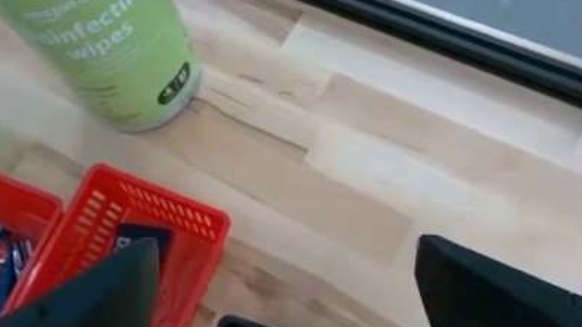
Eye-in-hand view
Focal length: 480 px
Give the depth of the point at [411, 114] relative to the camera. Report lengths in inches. 15.7
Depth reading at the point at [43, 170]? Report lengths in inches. 15.8
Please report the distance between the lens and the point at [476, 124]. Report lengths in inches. 15.4
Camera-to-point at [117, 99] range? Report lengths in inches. 13.8
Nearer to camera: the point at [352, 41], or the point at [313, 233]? point at [313, 233]
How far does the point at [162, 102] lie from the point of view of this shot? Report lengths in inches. 14.9
